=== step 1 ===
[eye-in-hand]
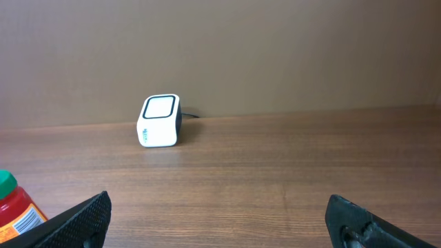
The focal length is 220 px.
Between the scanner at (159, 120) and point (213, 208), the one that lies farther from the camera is the scanner at (159, 120).
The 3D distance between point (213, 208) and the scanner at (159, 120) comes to 25 cm.
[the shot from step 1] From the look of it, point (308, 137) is 50 cm from the camera.
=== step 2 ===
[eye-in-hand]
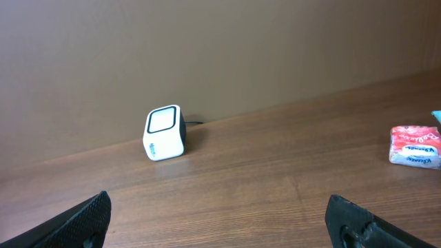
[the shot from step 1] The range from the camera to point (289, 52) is 56 cm.
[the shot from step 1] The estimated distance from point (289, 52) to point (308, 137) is 22 cm.
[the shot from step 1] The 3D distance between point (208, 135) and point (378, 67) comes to 46 cm.
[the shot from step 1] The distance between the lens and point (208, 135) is 55 cm.
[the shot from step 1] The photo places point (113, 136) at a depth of 60 cm.
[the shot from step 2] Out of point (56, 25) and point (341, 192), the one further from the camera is point (56, 25).
